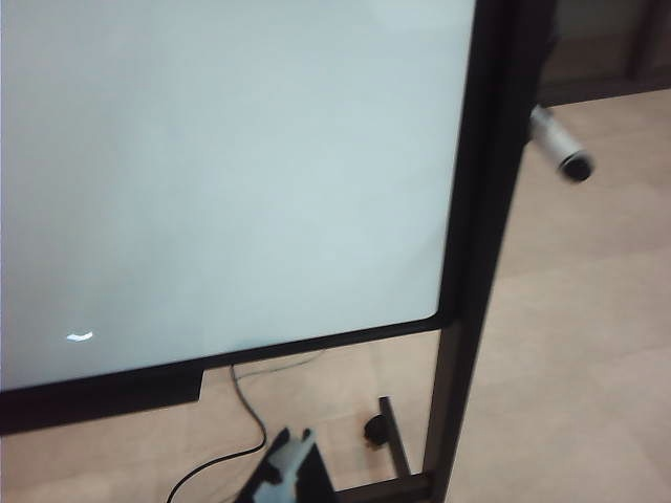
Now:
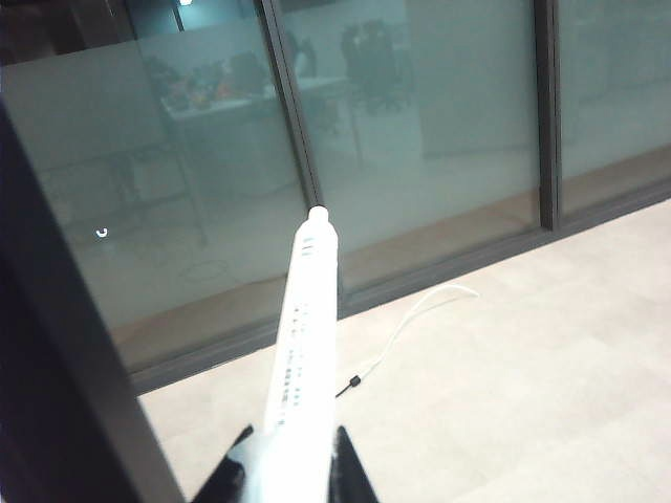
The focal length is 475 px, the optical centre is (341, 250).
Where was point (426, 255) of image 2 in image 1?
hidden
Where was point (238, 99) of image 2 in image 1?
out of view
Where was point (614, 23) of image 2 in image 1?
out of view
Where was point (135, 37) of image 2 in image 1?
out of view
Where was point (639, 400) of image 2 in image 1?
[669, 240]
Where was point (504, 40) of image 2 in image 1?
out of view
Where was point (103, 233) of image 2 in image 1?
out of view
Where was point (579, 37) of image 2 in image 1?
out of view
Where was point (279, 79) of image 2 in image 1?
out of view
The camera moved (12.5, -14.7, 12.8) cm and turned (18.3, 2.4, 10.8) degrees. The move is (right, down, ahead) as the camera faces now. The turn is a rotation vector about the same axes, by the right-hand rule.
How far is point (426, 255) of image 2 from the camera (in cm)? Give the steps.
In image 1: hidden, so can't triangulate
Estimated depth ≈ 181.1 cm
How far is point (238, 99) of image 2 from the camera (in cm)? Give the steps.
In image 1: out of view, so can't triangulate
Estimated depth ≈ 139.1 cm
